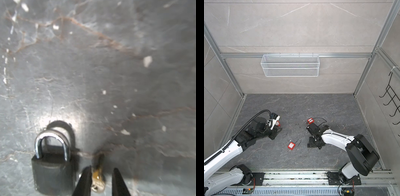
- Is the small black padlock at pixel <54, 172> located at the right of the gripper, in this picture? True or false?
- False.
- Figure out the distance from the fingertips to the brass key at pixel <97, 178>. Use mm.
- Approx. 9 millimeters.
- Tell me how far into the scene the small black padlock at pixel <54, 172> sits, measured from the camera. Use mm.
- Approx. 92 millimeters.
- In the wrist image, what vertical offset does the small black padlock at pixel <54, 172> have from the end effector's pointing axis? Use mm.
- Up 3 millimeters.
